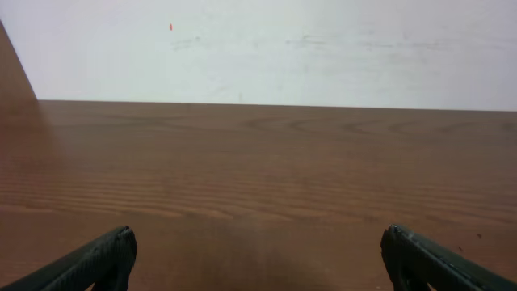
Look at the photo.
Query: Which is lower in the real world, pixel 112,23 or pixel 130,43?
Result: pixel 130,43
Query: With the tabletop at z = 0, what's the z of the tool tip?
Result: 16.3 cm
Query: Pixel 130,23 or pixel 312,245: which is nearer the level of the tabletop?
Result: pixel 312,245
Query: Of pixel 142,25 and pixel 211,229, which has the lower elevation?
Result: pixel 211,229
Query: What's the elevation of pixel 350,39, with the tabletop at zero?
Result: 14.8 cm
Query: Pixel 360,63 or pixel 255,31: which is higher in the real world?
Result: pixel 255,31
